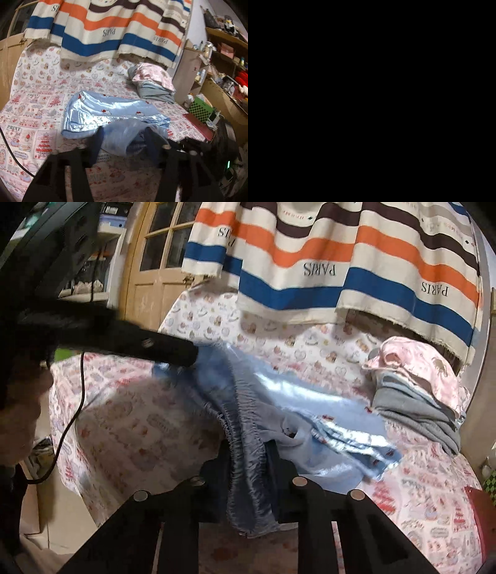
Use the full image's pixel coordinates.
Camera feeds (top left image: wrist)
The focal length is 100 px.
d_depth(the red book seen at (200, 124), the striped cloth seen at (118, 26)) ... 2.6 inches
the spot at (116, 41) depth (from camera) ... 17.6 inches
distance to the spot at (153, 109) minus distance to the spot at (76, 148) ... 10.9 inches
camera depth of the pink pillow seen at (153, 74) ... 19.0 inches
more distant: the spot at (55, 118) or the spot at (118, 84) ... The spot at (118, 84)
sensor-to-green checked box seen at (200, 109) distance ... 20.9 inches
farther target (the spot at (198, 107), the spot at (148, 105)) ... The spot at (198, 107)
distance between the red book seen at (200, 124) and the green checked box seen at (200, 109) ... 5.3 inches
